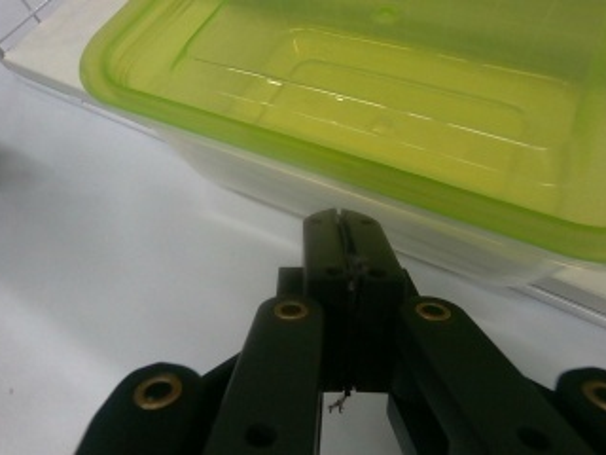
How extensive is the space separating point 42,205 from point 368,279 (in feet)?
0.529

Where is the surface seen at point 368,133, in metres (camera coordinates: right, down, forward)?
(0.025, -0.036, 0.158)

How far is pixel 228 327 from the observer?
0.456ft

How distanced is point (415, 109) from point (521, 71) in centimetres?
4.4

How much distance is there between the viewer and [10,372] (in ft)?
0.461

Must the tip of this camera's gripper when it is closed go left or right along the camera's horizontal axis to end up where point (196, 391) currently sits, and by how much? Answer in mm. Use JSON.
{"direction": "left", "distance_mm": 22}

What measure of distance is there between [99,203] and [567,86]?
0.626ft

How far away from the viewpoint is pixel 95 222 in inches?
6.60

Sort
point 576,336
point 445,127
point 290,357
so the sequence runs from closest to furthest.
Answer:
point 290,357
point 576,336
point 445,127

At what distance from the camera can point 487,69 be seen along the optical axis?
16.5 cm

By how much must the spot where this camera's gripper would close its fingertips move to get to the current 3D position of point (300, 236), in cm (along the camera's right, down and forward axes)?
(-0.8, -0.3, 4.0)

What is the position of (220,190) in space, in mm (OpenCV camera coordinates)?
(-34, -15, 168)

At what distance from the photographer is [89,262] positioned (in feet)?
0.521

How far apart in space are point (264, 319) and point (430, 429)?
0.032m

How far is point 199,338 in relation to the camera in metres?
0.138

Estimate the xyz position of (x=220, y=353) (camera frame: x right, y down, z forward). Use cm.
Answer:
(-2.7, 4.1, 13.5)

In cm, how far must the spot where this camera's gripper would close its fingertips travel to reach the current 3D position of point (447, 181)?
5.8

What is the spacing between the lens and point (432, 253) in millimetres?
136

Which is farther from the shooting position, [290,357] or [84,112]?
[84,112]

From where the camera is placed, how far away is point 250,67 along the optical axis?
0.182m

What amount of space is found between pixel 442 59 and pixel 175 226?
12.8 centimetres

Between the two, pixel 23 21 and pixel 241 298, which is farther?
pixel 23 21

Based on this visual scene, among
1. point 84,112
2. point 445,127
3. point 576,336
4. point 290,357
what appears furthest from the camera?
point 84,112

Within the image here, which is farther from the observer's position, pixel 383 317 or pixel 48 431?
pixel 48 431

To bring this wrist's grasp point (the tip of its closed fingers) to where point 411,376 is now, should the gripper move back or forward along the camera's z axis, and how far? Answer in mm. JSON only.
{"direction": "back", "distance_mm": 42}

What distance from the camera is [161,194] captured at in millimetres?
171

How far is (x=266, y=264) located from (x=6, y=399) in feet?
0.322
